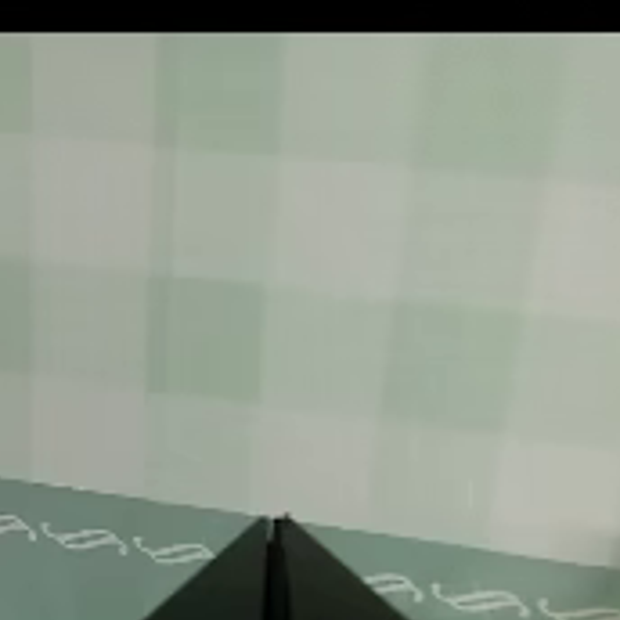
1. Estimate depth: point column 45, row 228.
About 11.1 inches
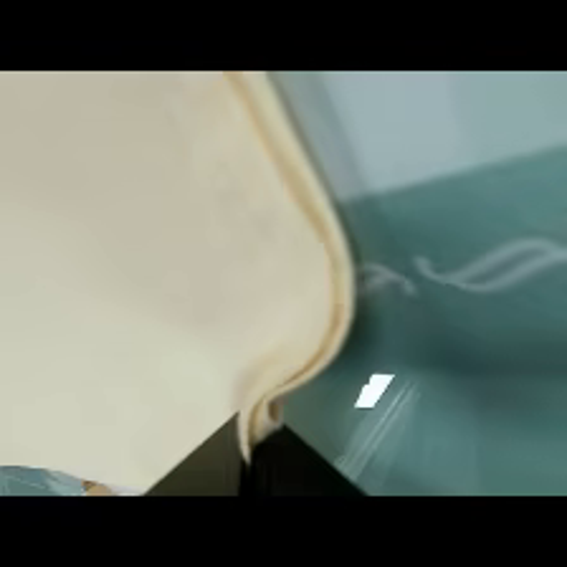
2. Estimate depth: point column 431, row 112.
About 4.6 inches
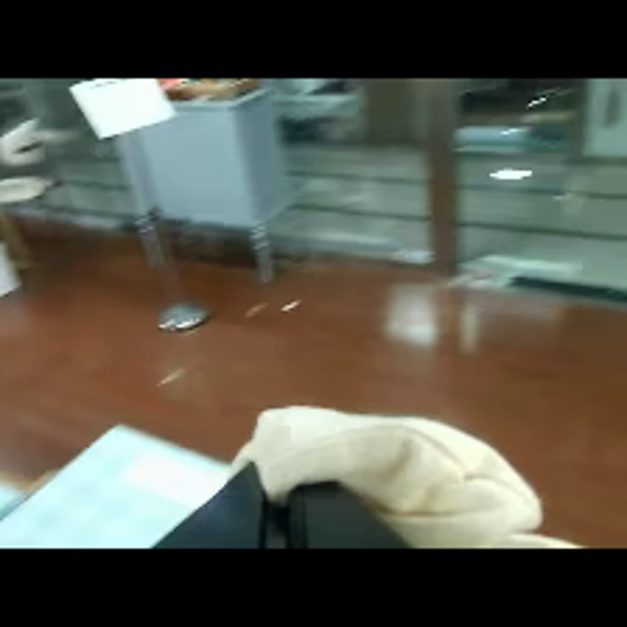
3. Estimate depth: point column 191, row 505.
About 38.2 inches
